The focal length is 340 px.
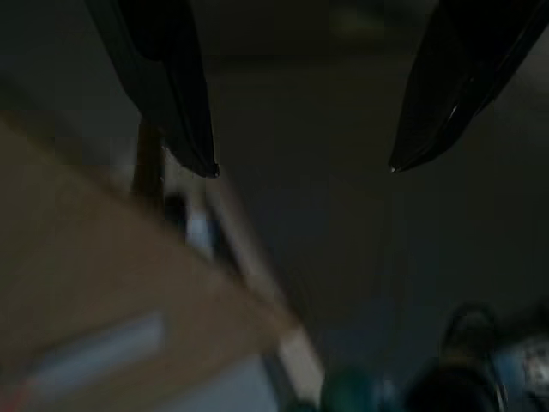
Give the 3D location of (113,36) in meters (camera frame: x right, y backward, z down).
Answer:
(-0.030, -0.063, -0.032)

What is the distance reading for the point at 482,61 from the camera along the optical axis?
6.9cm

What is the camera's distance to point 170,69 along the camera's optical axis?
6.7cm

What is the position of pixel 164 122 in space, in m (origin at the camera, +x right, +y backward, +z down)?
(-0.026, -0.080, -0.021)

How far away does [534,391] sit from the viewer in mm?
268

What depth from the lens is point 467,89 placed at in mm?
74

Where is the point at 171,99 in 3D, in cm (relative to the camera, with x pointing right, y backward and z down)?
(-2.2, -7.4, -2.4)

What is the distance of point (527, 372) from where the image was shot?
275 mm

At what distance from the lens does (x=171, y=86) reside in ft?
0.231

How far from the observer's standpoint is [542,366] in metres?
0.278

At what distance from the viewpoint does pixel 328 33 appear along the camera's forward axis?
0.930m

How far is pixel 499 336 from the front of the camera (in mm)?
296

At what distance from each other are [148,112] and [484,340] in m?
0.339

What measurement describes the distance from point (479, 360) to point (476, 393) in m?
0.038

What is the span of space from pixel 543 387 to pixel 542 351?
0.028 meters

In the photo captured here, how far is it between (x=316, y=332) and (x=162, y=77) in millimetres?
504
